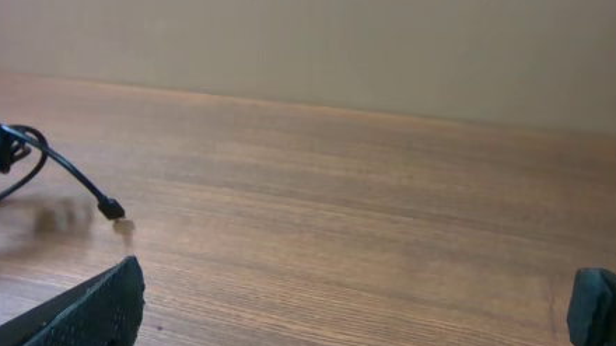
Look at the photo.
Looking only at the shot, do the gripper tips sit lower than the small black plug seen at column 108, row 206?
yes
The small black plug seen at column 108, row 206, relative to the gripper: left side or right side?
left
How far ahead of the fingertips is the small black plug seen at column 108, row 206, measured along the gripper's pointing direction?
26.2 centimetres
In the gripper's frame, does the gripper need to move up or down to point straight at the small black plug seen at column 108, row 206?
down
